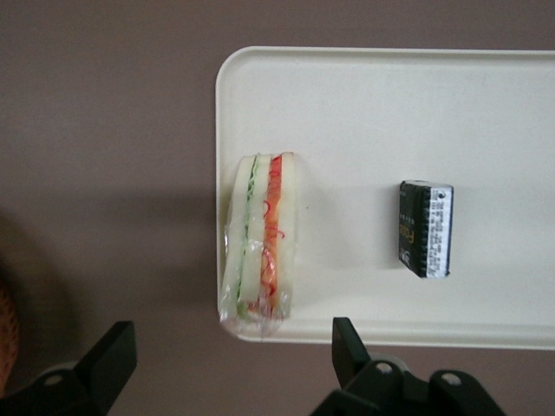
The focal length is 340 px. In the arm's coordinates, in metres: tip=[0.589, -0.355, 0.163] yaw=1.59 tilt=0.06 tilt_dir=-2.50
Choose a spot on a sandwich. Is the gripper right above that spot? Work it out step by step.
Sandwich: at (259, 244)
Going straight down, the gripper lands at: (264, 279)
Offset right in the image: about -0.006 m
Offset up in the image: about 0.019 m
Image right, in the arm's axes = (cos(yaw), sin(yaw)) = (cos(1.59), sin(1.59)) = (-0.019, 1.000)
Image up, in the arm's axes = (-sin(yaw), cos(yaw)) = (-1.000, -0.019)
Move = offset right * image right + offset up * image up = -0.006 * (-0.019, 1.000) + 0.019 * (-1.000, -0.019) = (-0.019, -0.006) m
New position = tip + move = (0.589, -0.355) + (-0.019, -0.006) = (0.570, -0.361) m
Length of the move = sqrt((-0.019)^2 + (-0.006)^2) = 0.01992 m
Lined up (within 0.02 m)? 0.01992 < 0.02, so yes
